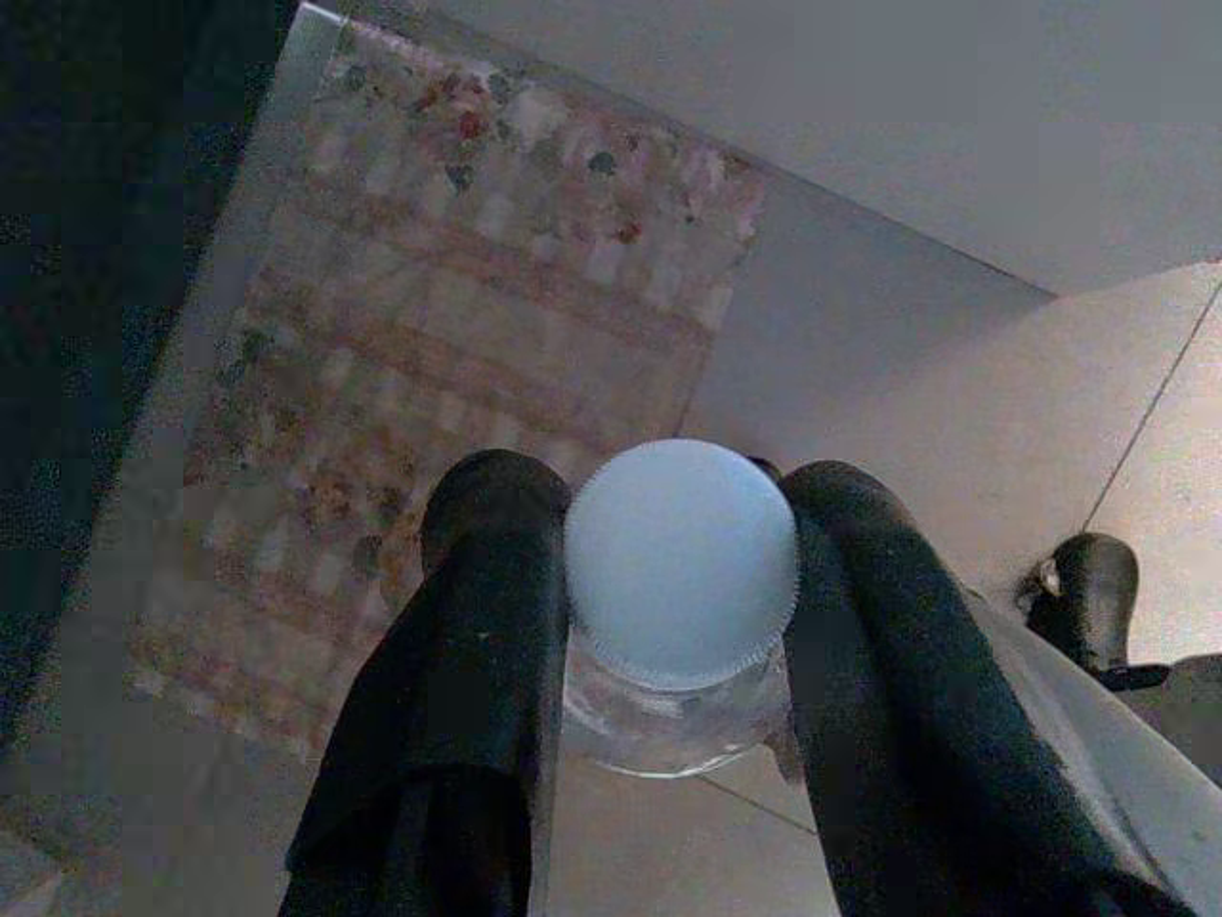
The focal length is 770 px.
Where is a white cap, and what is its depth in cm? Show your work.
Position in the image: (680, 533)
Edge pixels: (675, 439), (687, 687)
Size in pixels = √((687 − 675)² + (687 − 439)²) = 248 px
Real size ≈ 2.8 cm
Depth = focal length × real size / size in pixels = 770 × 2.8 / 248 = 8.7 cm
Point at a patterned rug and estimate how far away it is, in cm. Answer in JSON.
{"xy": [503, 258], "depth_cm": 63.4}
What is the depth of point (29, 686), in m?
0.697
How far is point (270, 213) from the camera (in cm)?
64.9
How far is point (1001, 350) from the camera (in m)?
0.602
